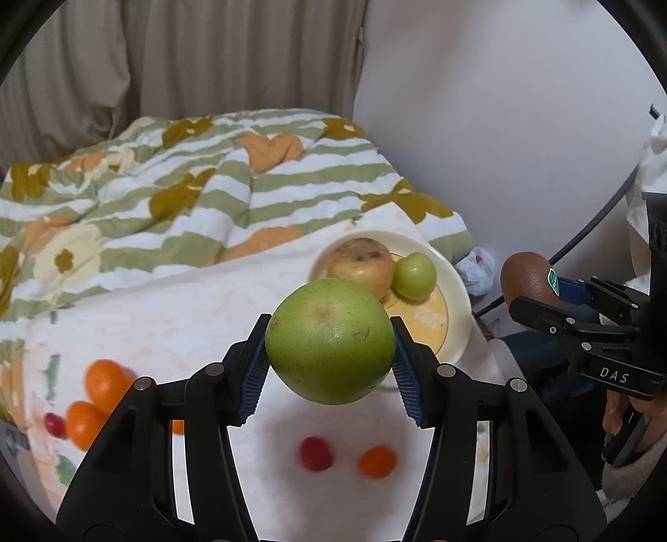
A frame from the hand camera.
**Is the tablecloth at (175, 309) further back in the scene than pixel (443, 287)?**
no

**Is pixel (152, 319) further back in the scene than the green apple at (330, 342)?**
yes

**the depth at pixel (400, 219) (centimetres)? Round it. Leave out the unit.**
39

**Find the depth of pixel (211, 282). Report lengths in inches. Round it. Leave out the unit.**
11

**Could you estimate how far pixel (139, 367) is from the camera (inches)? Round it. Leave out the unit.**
8

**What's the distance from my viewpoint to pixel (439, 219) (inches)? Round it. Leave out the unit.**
22

